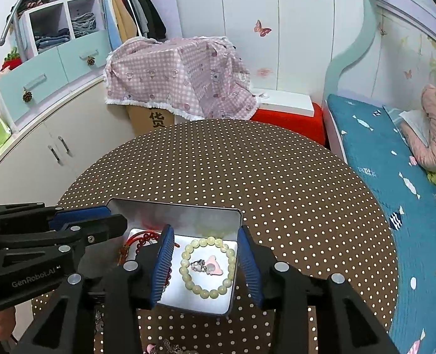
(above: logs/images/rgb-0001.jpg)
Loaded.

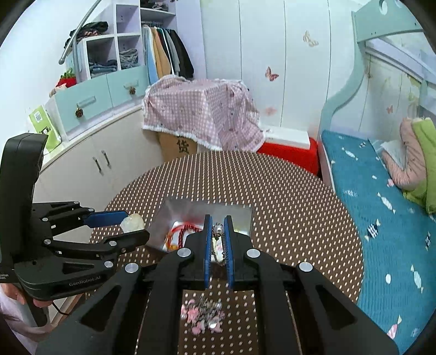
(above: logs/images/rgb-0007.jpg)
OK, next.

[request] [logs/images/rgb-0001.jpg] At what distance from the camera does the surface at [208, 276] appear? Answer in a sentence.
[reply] The surface at [208, 276] appears at a camera distance of 0.186m.
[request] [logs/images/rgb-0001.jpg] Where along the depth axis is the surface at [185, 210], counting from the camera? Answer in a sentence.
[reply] The surface at [185, 210] appears at a camera distance of 0.180m.
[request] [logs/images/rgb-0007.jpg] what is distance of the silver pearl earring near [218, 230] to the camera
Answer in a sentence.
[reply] The z-distance from the camera to the silver pearl earring near [218, 230] is 0.126m.
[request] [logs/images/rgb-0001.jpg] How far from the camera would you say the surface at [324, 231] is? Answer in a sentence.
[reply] The picture puts the surface at [324, 231] at a depth of 0.214m.
